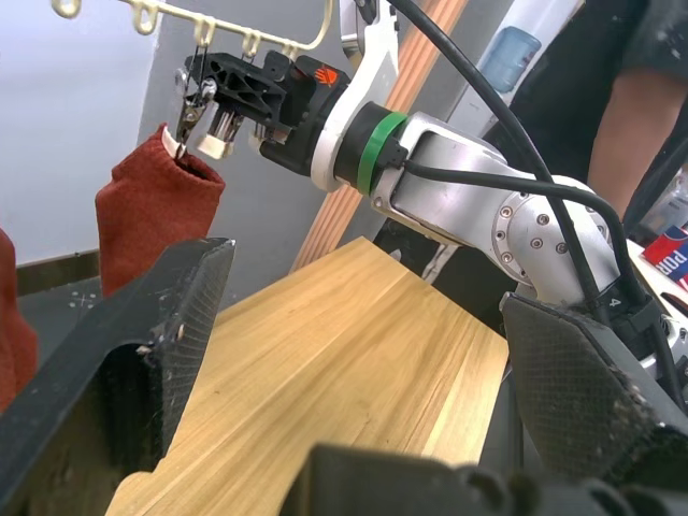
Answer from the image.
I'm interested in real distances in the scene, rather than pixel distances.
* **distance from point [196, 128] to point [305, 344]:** 295 mm
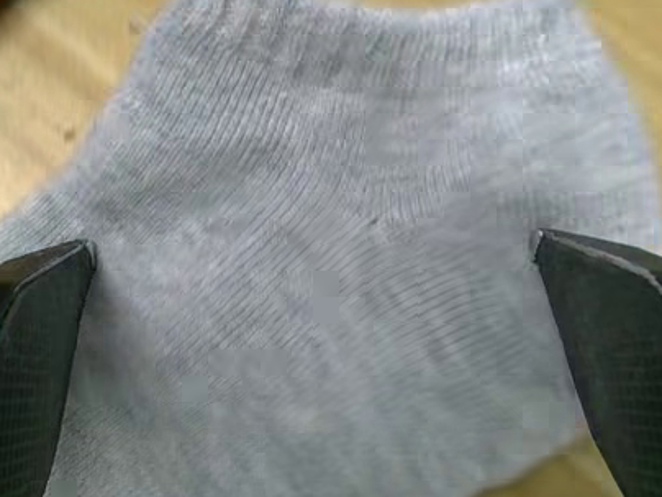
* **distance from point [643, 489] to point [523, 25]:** 82 mm
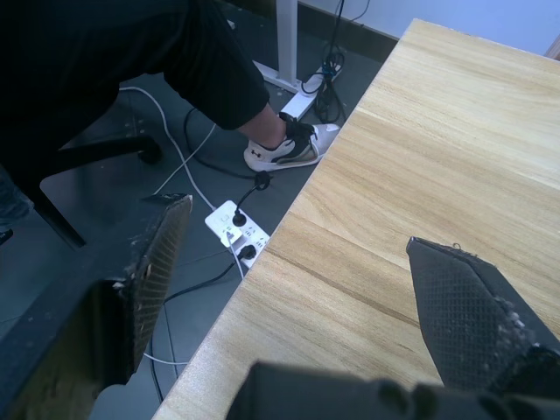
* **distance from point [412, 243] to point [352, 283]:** 70 mm
